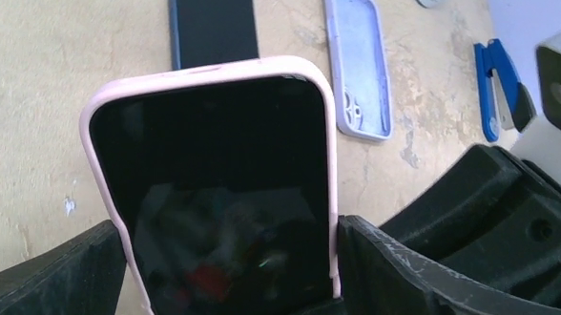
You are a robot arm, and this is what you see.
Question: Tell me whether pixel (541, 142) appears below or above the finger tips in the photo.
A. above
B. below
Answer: A. above

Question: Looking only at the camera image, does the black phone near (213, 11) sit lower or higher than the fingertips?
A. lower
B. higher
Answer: B. higher

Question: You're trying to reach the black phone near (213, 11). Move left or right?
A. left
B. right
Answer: A. left

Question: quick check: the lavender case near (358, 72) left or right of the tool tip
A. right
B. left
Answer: A. right

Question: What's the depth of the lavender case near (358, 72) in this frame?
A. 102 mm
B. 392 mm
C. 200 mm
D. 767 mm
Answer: B. 392 mm

